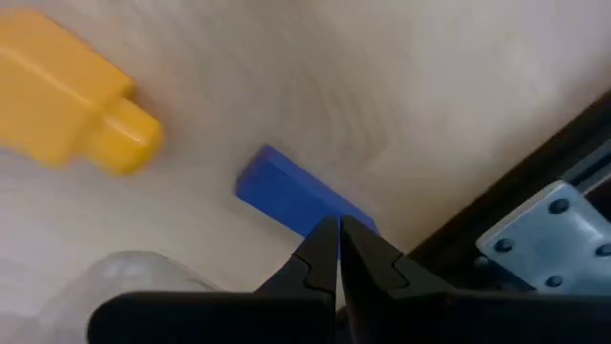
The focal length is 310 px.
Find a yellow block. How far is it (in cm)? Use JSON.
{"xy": [69, 114], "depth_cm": 9.5}
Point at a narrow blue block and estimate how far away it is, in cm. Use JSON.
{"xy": [277, 186], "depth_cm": 13.8}
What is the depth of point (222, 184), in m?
0.151
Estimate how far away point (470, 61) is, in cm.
12.9
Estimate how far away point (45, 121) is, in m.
0.096
